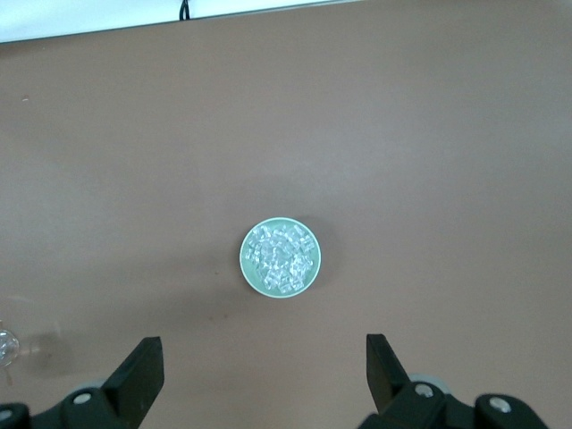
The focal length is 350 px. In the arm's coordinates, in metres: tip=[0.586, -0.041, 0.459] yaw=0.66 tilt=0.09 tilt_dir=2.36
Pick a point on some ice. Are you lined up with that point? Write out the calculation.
Ice: pixel (281, 257)
Going straight down, the gripper lands at: (282, 244)
Gap right in the picture ≈ -0.001 m
Gap up in the picture ≈ -0.022 m
Picture right, in the arm's axes = (cos(yaw), sin(yaw)) = (cos(0.66), sin(0.66)) = (0.790, 0.613)
Picture up, in the arm's axes = (-sin(yaw), cos(yaw)) = (-0.613, 0.790)
Move = gap right × picture right + gap up × picture up = -0.001 × (0.790, 0.613) + (-0.022) × (-0.613, 0.790) = (0.013, -0.018) m
New position = tip + move = (0.586, -0.041) + (0.013, -0.018) = (0.599, -0.059) m
Distance to move = √(0.013² + (-0.018)²) = 0.022 m
Lined up (within 0.02 m)? 0.022 ≥ 0.02, so no
